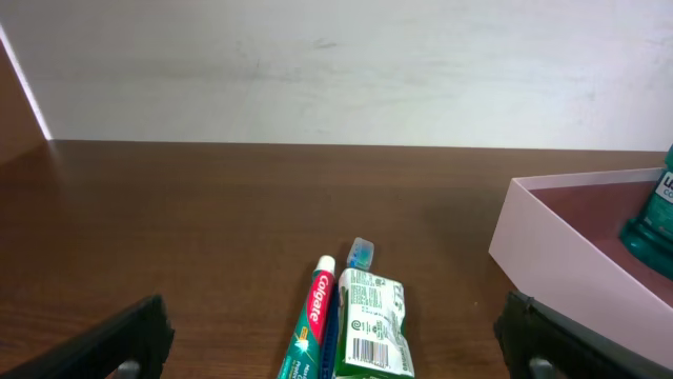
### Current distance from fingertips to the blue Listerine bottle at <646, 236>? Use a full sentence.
Distance from the claw tips to the blue Listerine bottle at <646, 236> is estimated at 412 millimetres.

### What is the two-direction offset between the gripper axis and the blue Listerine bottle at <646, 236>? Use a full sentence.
The alignment correction needed for the blue Listerine bottle at <646, 236> in the gripper frame is 322 millimetres right and 125 millimetres down.

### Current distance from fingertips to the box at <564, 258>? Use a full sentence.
Distance from the claw tips to the box at <564, 258> is estimated at 237 millimetres.

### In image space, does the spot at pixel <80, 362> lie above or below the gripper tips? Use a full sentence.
In the shot, the spot at pixel <80, 362> is below the gripper tips.

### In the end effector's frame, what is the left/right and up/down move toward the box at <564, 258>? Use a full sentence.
The sideways and vertical offset from the gripper's axis to the box at <564, 258> is 172 millimetres right and 87 millimetres down.

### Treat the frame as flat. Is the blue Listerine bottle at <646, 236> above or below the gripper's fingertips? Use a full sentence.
In the frame, the blue Listerine bottle at <646, 236> is above the gripper's fingertips.

